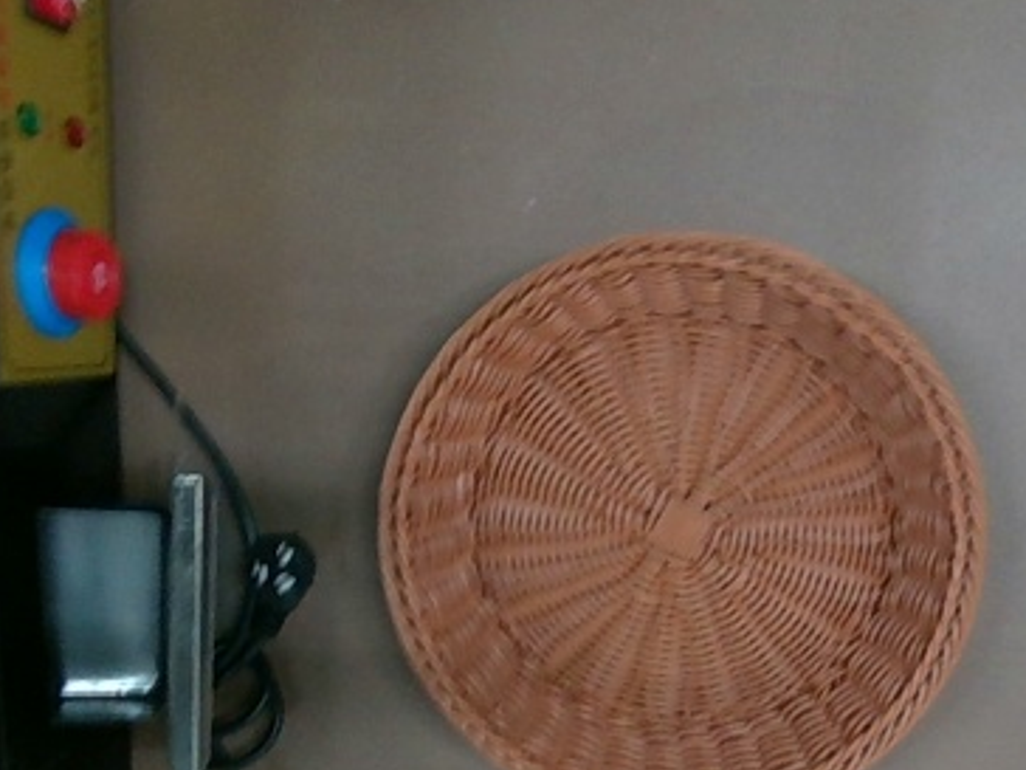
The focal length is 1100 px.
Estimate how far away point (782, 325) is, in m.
0.54
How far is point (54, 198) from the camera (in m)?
0.50
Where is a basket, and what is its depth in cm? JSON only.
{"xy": [686, 489], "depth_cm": 55.9}
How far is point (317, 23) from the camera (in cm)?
54.3
